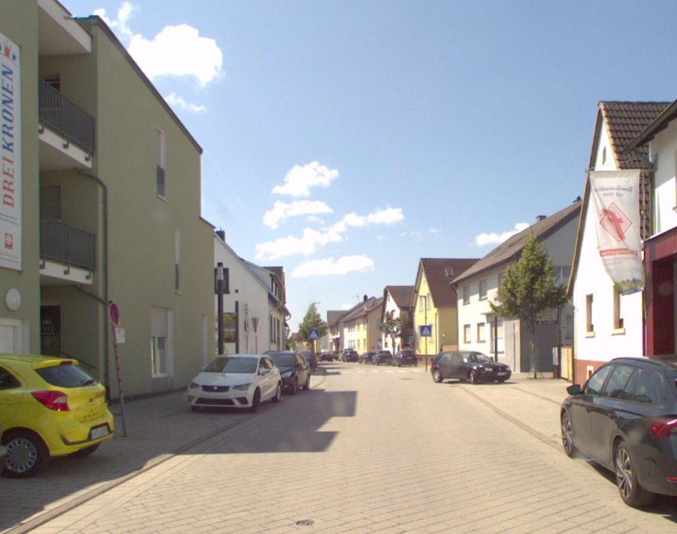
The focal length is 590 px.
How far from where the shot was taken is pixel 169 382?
20.2 meters

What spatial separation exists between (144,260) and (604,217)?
13.3 m

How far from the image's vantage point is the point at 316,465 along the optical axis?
7590mm

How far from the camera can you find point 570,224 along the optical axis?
113 ft

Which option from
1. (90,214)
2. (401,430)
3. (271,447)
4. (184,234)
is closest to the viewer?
(271,447)

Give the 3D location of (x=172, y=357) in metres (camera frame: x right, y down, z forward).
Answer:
(-5.74, 3.20, 20.83)

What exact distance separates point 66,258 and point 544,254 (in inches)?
813

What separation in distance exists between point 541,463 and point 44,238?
1189 centimetres

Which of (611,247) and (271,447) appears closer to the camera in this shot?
(271,447)

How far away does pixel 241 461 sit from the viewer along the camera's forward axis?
8122mm

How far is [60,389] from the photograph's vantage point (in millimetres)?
7705

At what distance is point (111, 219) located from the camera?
56.0 feet

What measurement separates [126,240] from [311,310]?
35.1 metres

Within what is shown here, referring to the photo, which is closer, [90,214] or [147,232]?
[90,214]

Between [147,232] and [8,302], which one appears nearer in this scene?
[8,302]

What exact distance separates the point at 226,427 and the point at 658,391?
8855mm

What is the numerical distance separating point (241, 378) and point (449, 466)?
8521 millimetres

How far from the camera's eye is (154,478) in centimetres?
723

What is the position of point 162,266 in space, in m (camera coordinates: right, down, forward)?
(-5.81, 0.06, 20.30)

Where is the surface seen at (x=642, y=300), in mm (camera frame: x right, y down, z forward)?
(7710, 855, 14651)

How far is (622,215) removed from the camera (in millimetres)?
14034

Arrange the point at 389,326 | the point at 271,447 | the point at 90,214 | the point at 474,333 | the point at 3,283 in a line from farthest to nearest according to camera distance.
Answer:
the point at 389,326 > the point at 474,333 > the point at 90,214 > the point at 3,283 > the point at 271,447

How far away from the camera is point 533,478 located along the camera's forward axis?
6694mm
